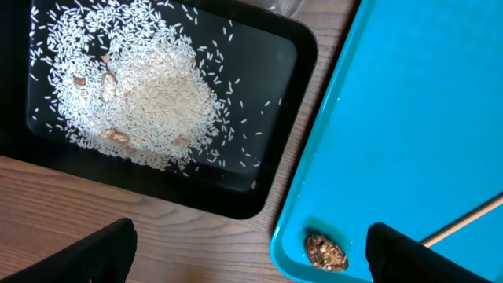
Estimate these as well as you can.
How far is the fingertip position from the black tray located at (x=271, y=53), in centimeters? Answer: ~18.7 centimeters.
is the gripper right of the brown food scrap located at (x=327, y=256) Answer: No.
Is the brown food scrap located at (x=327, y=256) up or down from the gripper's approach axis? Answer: Down.
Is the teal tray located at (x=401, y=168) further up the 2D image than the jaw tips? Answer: Yes.
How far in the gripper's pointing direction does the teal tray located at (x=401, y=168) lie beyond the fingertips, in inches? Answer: ~6.4 inches.
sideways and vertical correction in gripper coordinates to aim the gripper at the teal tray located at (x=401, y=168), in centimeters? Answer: Right by 16.2 centimeters and down by 7.5 centimeters.
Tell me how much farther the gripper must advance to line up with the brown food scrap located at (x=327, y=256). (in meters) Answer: ~0.123 meters.
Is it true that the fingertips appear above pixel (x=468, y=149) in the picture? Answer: No.
